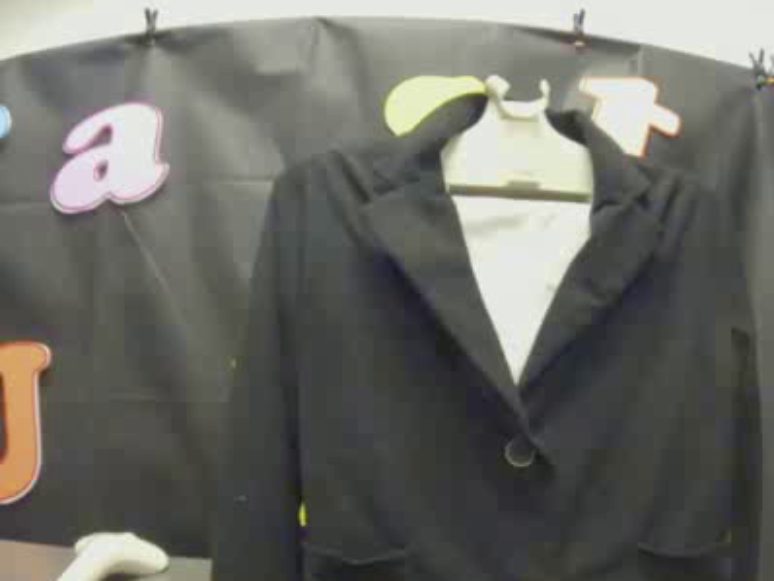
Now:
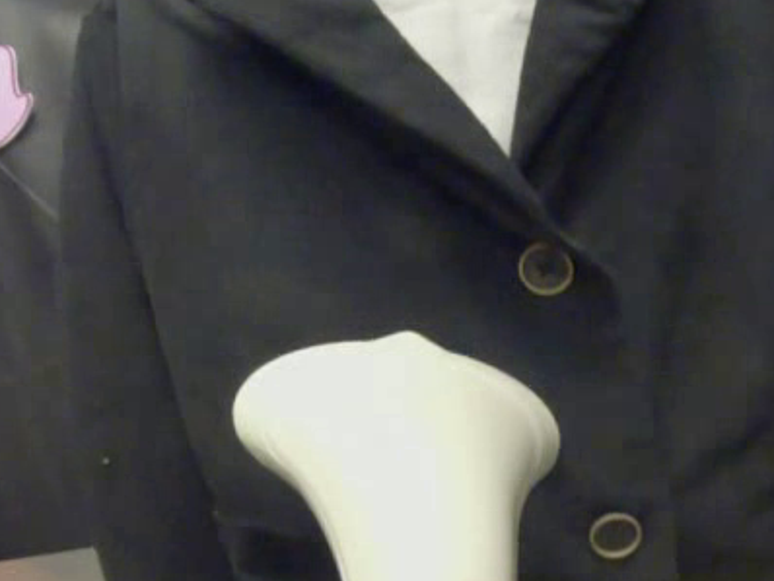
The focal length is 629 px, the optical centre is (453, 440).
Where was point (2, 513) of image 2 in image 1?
[32, 505]
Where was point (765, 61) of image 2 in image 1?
[699, 331]
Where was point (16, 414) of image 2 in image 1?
[77, 429]
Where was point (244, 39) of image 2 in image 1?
[389, 264]
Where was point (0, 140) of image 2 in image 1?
[132, 197]
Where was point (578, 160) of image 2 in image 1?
[554, 395]
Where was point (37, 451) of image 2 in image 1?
[84, 464]
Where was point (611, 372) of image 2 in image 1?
[542, 513]
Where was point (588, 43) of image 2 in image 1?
[581, 319]
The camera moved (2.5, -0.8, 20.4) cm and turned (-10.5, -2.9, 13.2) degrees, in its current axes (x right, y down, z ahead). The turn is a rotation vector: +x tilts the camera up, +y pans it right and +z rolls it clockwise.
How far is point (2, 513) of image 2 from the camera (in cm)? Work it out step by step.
In image 1: (32, 505)
Lens distortion: too large to triangulate
Estimated depth ≈ 71.3 cm
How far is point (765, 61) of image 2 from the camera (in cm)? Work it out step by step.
In image 1: (699, 331)
Lens distortion: too large to triangulate
Estimated depth ≈ 23.1 cm
